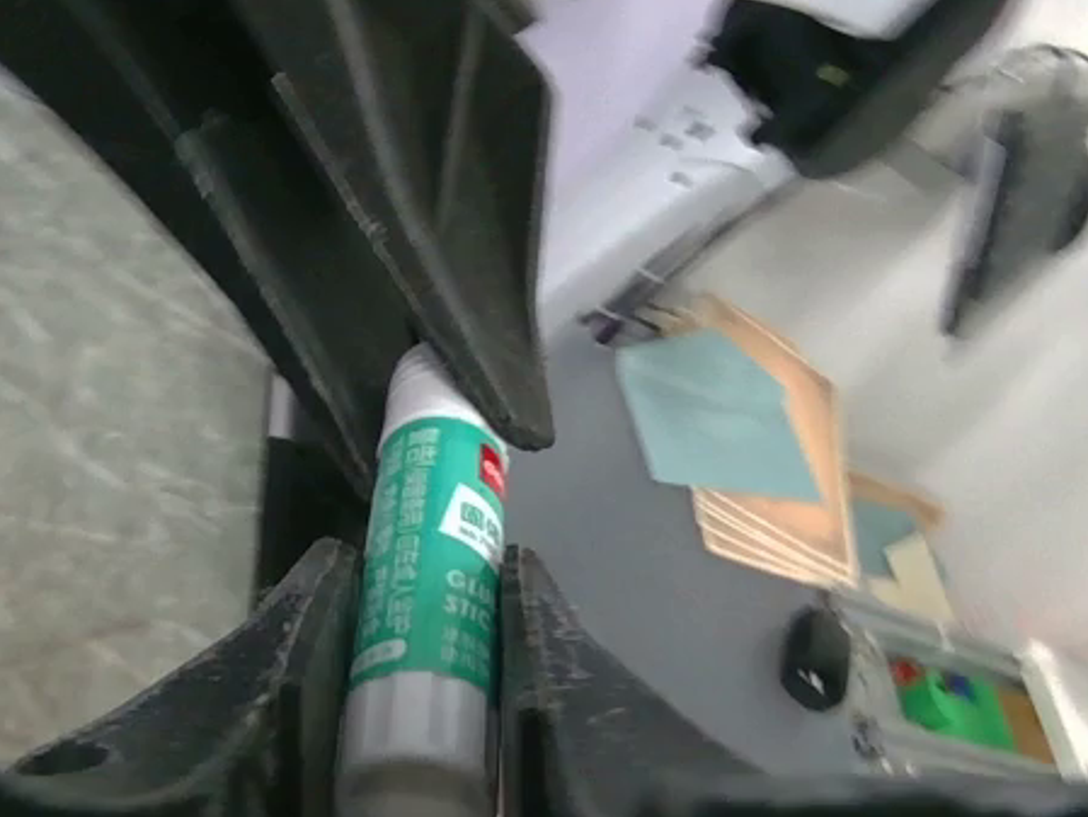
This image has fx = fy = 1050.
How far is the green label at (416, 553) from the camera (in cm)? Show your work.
Actual span ≈ 1.7 cm
Opposite edges: (368, 550), (501, 559)
Apparent span = √((501 − 368)² + (559 − 550)²) = 133 px
Depth = focal length × actual span / apparent span = 1050 × 1.7 / 133 = 13.4 cm
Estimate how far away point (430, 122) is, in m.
0.17
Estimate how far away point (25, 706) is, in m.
0.48
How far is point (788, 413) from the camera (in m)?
1.03
